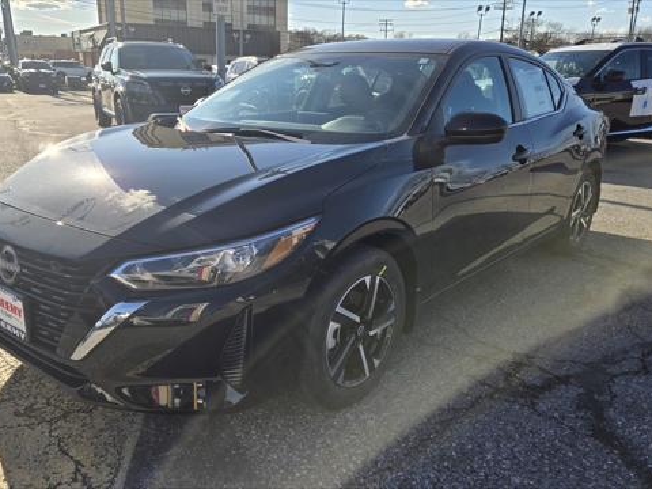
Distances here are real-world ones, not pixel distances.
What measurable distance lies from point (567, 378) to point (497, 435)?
0.72 meters

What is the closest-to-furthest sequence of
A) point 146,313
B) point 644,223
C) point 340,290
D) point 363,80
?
point 146,313 < point 340,290 < point 363,80 < point 644,223

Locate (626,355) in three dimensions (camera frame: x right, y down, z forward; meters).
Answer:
(1.70, 0.63, 3.40)

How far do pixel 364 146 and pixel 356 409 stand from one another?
1.23m

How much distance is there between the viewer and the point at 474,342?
3485 millimetres

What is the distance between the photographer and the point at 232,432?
259 centimetres

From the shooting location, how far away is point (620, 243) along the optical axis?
5.55 meters

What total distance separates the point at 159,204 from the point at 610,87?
918 cm

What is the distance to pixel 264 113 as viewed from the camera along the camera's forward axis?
352cm

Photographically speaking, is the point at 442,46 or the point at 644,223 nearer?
the point at 442,46

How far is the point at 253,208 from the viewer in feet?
7.41

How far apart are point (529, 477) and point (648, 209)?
17.9 ft

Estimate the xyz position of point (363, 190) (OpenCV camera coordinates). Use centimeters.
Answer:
(16, -23, 257)

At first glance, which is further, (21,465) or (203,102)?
(203,102)

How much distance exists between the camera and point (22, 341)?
2.35m

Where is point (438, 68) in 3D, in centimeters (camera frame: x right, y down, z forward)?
(61, -96, 329)

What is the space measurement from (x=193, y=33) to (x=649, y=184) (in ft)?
233

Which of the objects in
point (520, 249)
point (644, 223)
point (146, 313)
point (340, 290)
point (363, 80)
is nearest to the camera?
point (146, 313)

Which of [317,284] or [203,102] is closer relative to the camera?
[317,284]

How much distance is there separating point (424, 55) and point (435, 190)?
0.97m

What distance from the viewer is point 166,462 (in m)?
2.40

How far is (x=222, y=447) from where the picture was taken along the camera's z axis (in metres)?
2.50

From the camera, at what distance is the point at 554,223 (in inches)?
177
